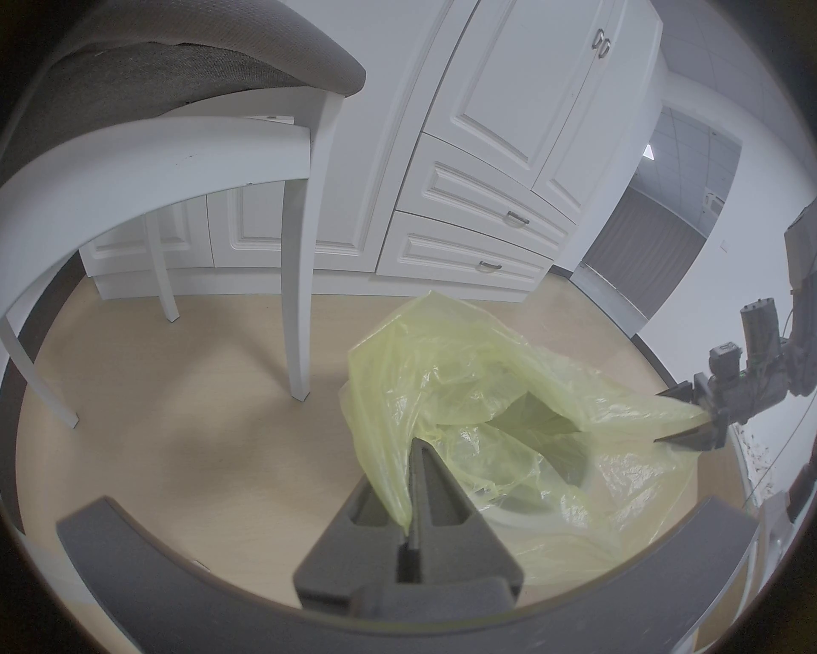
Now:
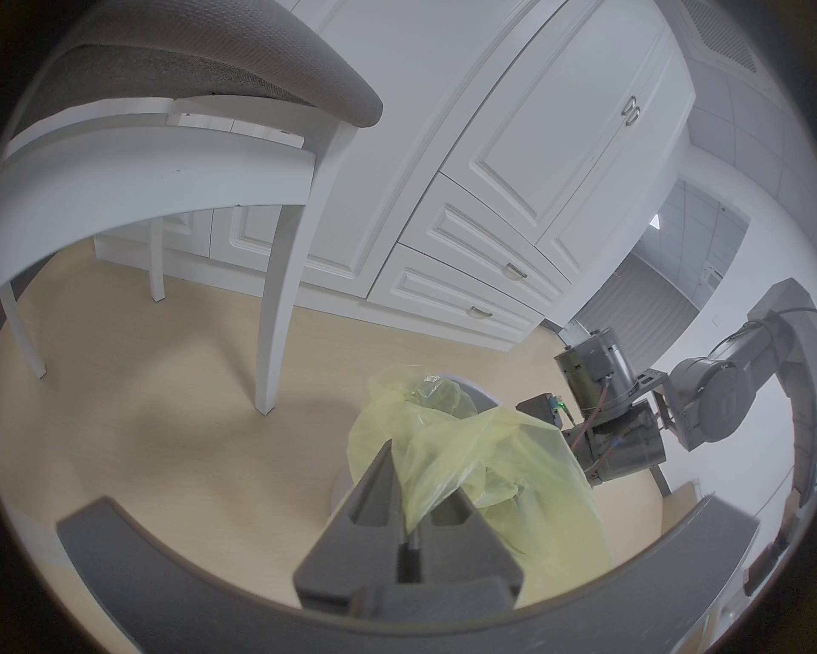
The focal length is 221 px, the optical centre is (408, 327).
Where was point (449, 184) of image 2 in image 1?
[434, 142]
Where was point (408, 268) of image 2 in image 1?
[410, 234]
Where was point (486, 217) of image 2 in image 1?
[477, 169]
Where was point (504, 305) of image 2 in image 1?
[512, 255]
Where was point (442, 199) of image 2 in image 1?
[431, 158]
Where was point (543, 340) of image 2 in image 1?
[555, 287]
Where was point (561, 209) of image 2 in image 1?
[551, 149]
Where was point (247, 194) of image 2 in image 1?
[256, 172]
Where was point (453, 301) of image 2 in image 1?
[460, 259]
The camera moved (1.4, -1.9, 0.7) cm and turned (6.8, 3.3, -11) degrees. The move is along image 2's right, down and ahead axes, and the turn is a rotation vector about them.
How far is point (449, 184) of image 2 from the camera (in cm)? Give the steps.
Same point in image 1: (434, 142)
Lens distortion: too large to triangulate
Estimated depth ≈ 42.5 cm
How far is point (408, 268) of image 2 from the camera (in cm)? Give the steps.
Same point in image 1: (410, 234)
Lens distortion: small
Corrected for the turn = (410, 234) rotated by (-6.8, -3.3, 11) degrees = (412, 264)
Disparity in x = 412 - 408 = 4 px, too small to triangulate
Estimated depth ≈ 55.8 cm
